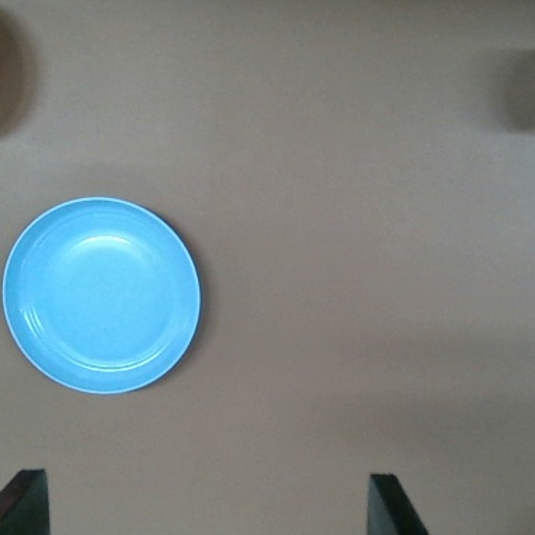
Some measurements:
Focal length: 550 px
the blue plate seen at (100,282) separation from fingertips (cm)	42.3
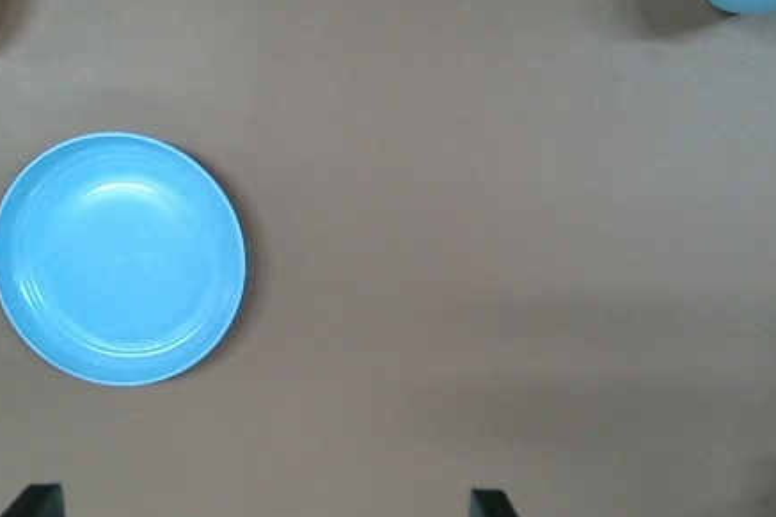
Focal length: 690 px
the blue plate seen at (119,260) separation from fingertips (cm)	41.6
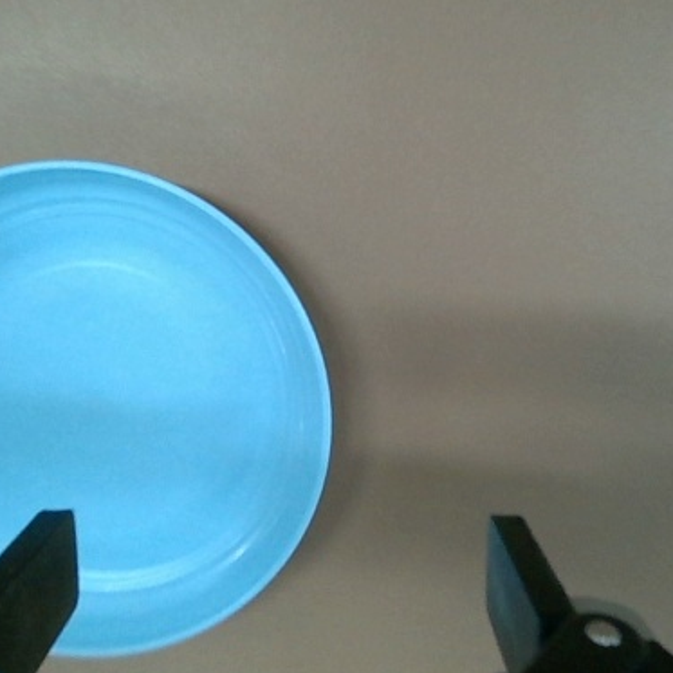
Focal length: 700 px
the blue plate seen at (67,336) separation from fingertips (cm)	16.0
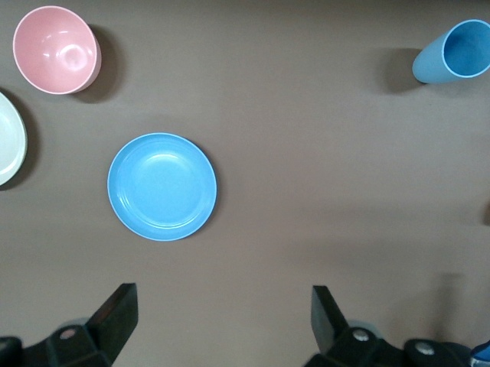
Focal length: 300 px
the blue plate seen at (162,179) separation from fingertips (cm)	41.8
